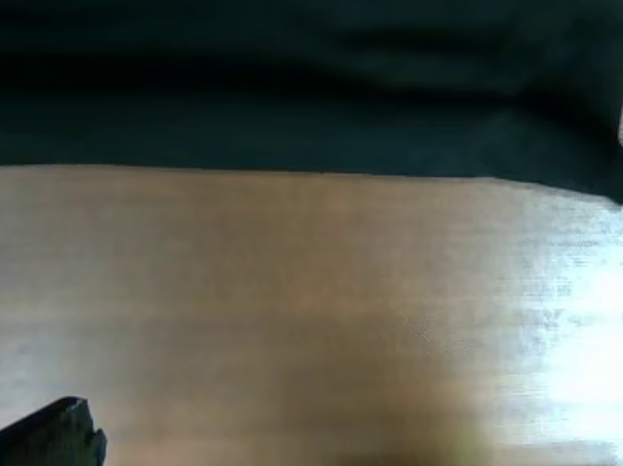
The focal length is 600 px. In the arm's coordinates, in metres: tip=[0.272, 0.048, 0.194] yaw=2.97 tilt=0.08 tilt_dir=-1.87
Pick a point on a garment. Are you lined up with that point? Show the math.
Garment: at (316, 30)
Where the gripper would land: (369, 144)
Error right in the image ≈ -0.024 m
Error up in the image ≈ 0.051 m
Image right, in the arm's axes = (cos(yaw), sin(yaw)) = (cos(2.97), sin(2.97)) = (-0.985, 0.171)
Image up, in the arm's axes = (-sin(yaw), cos(yaw)) = (-0.171, -0.985)
Move = error right × image right + error up × image up = -0.024 × (-0.985, 0.171) + 0.051 × (-0.171, -0.985) = (0.015, -0.054) m
New position = tip + move = (0.272, 0.048) + (0.015, -0.054) = (0.287, -0.006) m
Length of the move = √(0.015² + (-0.054)²) = 0.056 m
Lined up (within 0.02 m)? 0.056 ≥ 0.02, so no
